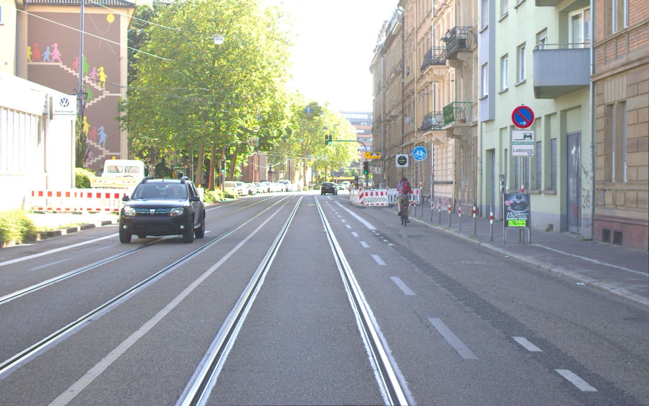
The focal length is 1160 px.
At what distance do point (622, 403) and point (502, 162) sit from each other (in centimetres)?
4007

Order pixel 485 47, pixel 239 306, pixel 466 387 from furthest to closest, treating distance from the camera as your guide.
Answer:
1. pixel 485 47
2. pixel 239 306
3. pixel 466 387

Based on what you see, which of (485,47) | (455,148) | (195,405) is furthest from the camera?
(455,148)

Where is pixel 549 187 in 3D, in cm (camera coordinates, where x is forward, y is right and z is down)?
(3786, 742, -37)

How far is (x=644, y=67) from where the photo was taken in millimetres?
25745

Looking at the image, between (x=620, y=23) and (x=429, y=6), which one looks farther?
(x=429, y=6)

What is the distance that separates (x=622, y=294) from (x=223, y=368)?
874 cm

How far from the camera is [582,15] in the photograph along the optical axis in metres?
33.9

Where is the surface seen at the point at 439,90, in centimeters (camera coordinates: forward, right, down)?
(7097, 721, -657)

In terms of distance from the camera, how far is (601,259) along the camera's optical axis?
922 inches

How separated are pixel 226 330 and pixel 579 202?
75.8 feet

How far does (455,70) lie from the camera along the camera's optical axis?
2386 inches

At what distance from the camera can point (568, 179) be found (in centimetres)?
3387

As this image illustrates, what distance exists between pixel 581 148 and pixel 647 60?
810cm

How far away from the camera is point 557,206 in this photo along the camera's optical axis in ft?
117

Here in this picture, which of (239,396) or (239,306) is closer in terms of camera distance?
(239,396)

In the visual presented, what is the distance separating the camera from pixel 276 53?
7837 cm

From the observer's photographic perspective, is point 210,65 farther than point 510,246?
Yes

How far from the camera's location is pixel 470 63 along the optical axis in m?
54.9

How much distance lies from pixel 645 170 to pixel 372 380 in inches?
723

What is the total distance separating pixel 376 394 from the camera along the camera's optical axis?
841 cm

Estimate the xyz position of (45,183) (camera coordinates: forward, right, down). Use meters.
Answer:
(53.99, -12.91, -0.72)

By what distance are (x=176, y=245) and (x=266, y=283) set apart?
939 cm
